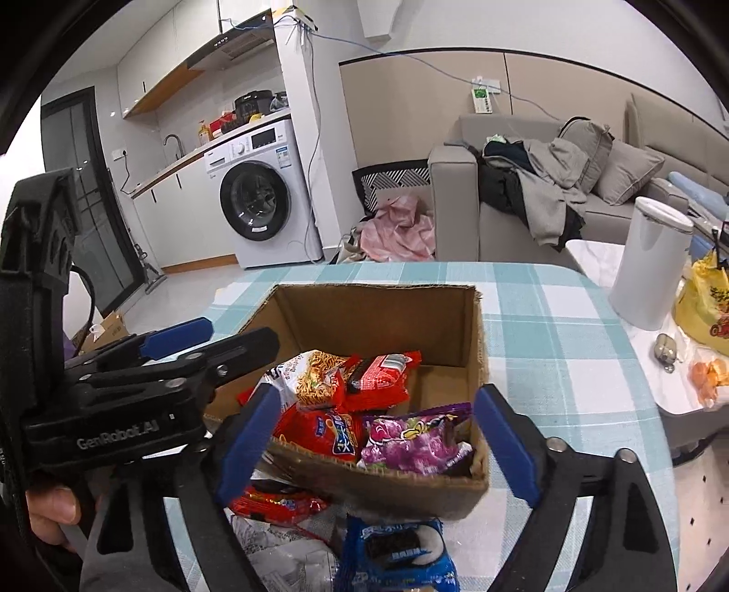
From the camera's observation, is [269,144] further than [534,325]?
Yes

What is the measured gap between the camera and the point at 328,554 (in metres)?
0.133

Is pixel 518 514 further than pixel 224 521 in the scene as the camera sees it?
Yes

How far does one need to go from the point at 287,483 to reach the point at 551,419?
258 millimetres

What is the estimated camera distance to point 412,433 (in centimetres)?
19.2

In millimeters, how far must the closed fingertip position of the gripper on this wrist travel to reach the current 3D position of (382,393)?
131

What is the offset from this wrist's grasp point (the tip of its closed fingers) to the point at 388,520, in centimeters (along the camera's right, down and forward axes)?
(0.7, 12.2, 4.6)

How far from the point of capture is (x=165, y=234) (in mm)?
2160

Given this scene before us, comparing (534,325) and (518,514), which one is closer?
(518,514)

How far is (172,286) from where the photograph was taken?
2.201m

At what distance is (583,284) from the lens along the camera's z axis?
0.394 meters

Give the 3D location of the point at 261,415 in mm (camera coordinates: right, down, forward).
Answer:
(-43, 37, 92)

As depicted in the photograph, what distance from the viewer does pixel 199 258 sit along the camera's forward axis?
2.246 meters

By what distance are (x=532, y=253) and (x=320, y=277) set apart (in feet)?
3.824

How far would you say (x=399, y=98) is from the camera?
5.628 feet

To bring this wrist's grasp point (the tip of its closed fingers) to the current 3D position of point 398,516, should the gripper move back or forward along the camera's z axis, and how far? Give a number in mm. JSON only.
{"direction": "forward", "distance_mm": 43}

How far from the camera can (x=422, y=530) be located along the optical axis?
14.9 centimetres

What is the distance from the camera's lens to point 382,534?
0.148 metres

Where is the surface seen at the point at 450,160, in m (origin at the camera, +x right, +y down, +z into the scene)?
(0.328, -0.701, 1.100)

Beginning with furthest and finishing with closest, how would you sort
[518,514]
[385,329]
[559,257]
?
[559,257]
[385,329]
[518,514]

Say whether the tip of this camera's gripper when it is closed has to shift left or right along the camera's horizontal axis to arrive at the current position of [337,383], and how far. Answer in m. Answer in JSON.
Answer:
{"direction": "left", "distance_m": 0.038}

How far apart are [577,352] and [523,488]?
308mm

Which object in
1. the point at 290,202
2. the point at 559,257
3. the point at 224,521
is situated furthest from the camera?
the point at 290,202

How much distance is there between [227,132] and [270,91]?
0.567 metres

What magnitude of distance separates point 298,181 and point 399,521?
5.570ft

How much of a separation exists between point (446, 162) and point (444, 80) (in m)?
1.253

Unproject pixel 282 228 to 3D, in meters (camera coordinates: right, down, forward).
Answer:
(-0.618, -0.561, 1.673)
